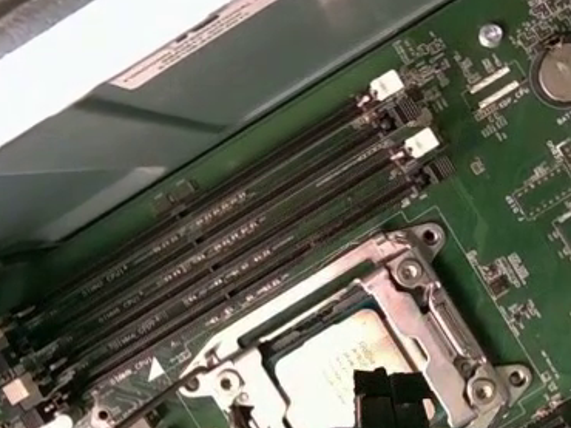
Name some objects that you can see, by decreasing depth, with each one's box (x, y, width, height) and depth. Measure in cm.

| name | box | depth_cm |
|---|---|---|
| black RAM slot | [25, 104, 335, 224] | 20.3 |
| black RAM slot | [65, 155, 327, 210] | 20.3 |
| silver screw | [478, 23, 27, 26] | 20.3 |
| black RAM slot | [60, 133, 318, 201] | 20.2 |
| silver screw | [472, 379, 25, 24] | 19.9 |
| silver screw | [397, 260, 26, 23] | 19.9 |

